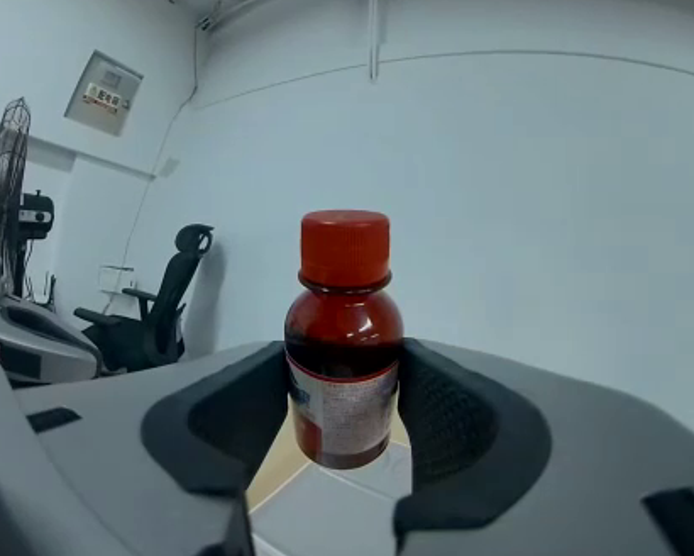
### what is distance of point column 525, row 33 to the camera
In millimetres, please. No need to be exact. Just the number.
660

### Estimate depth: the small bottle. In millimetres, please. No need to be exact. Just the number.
82

